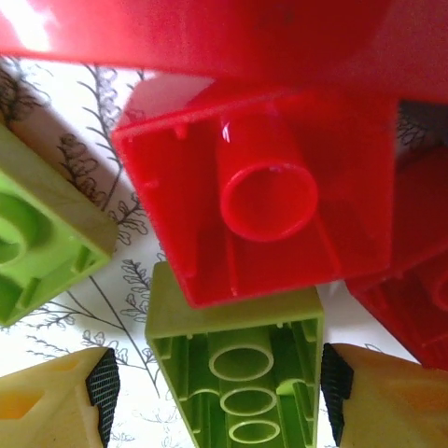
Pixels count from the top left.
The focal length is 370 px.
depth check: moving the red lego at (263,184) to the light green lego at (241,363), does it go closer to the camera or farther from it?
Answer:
farther
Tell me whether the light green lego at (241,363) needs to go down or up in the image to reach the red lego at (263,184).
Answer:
up
